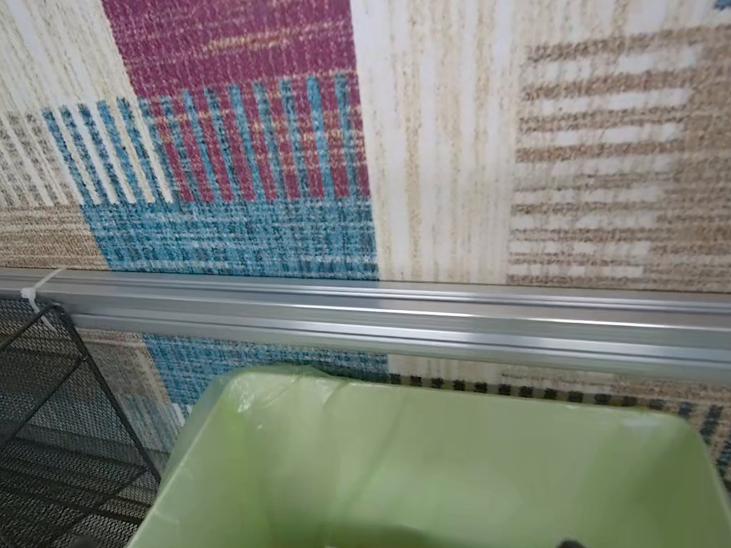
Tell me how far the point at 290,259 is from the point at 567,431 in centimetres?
19.5

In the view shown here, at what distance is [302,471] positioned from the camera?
13.28 inches

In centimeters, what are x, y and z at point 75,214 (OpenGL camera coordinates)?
(-21.0, 4.0, -32.2)

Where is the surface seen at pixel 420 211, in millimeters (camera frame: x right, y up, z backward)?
(29, 31, -263)

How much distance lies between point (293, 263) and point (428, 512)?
200mm

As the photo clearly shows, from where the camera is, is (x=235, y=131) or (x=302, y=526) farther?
(x=302, y=526)

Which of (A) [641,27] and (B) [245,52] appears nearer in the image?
(A) [641,27]

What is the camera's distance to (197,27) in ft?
0.78

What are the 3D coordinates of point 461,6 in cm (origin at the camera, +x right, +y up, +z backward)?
(3.9, 10.5, -21.0)

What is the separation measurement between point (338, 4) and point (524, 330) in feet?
0.57

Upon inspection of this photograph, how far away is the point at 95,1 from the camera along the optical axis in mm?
241

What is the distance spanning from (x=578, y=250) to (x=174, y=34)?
23.5 cm

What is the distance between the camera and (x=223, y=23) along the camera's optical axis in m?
0.23

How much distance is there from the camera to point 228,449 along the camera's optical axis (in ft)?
0.97

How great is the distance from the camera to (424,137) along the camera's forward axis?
242 millimetres

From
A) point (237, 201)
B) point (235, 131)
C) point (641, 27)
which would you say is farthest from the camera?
point (237, 201)

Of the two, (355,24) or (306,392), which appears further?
(306,392)

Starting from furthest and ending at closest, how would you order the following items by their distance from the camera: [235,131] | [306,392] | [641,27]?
[306,392] → [235,131] → [641,27]

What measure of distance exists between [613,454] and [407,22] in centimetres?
24.5

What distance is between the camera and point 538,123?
0.23m

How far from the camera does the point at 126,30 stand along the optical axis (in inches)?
9.67

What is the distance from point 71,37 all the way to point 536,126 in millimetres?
250

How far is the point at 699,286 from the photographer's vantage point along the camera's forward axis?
252mm
